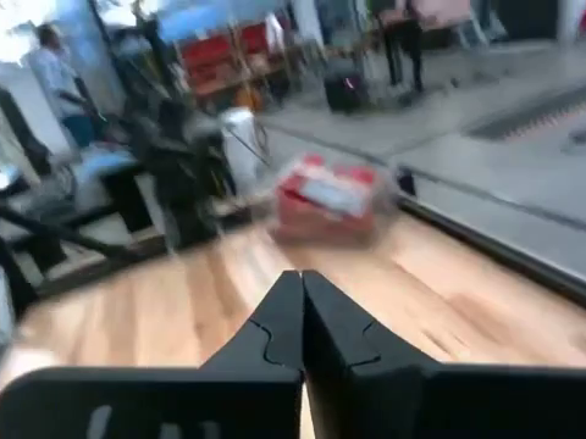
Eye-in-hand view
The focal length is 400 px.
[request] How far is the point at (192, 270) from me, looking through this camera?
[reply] 69.9cm
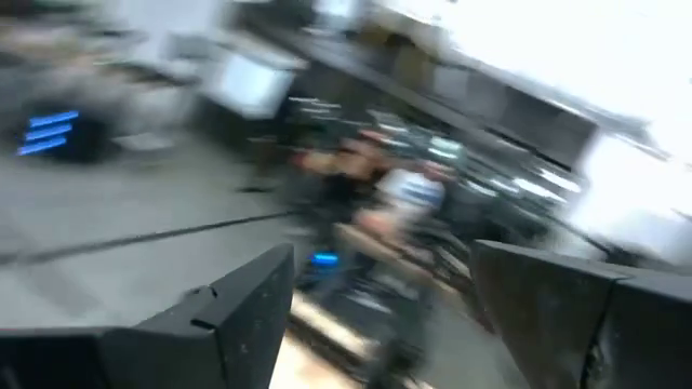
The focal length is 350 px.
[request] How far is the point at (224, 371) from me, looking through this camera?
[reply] 6.5cm
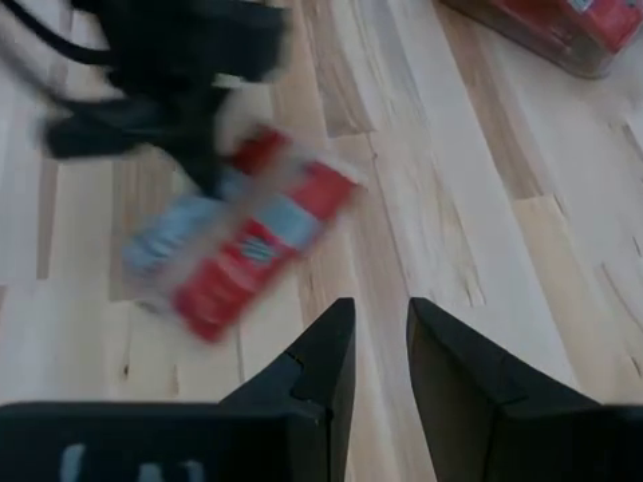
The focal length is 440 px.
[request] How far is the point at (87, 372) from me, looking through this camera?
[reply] 28.9cm
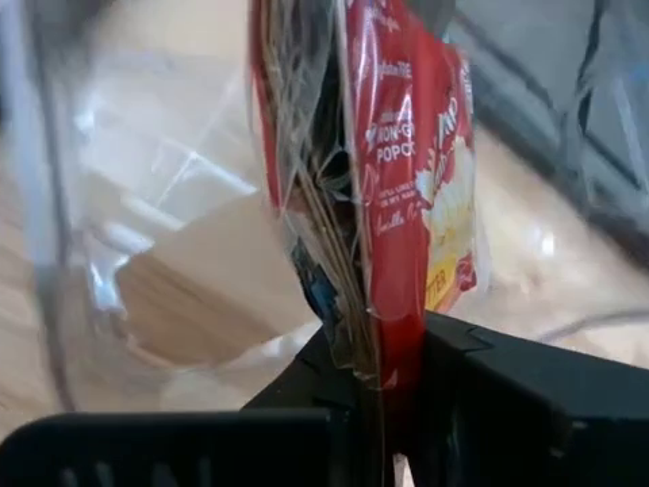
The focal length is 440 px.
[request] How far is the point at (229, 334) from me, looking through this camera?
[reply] 19.7cm
